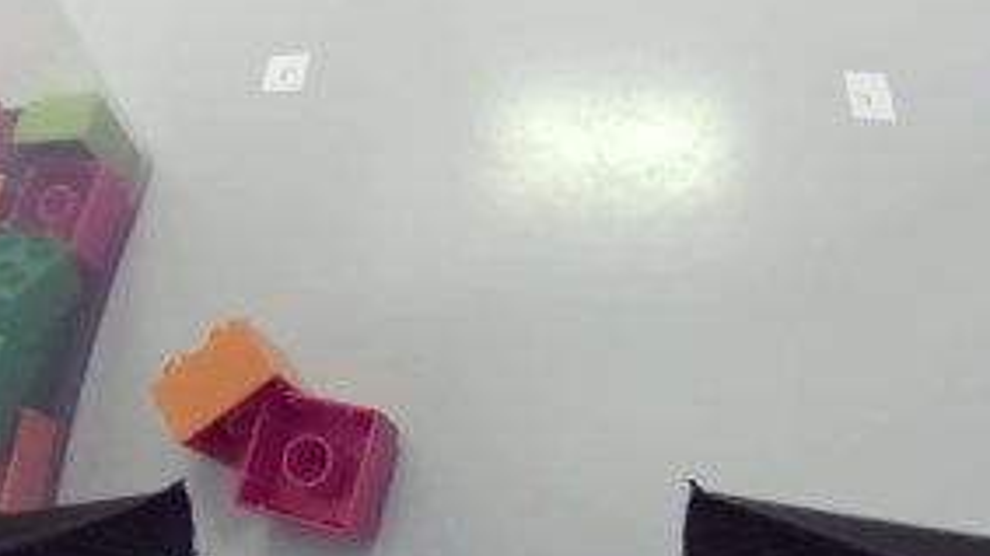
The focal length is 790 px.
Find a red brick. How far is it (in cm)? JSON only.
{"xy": [313, 463], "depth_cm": 19.7}
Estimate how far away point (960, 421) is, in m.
0.179
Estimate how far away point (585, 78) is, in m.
0.240
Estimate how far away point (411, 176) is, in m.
0.239
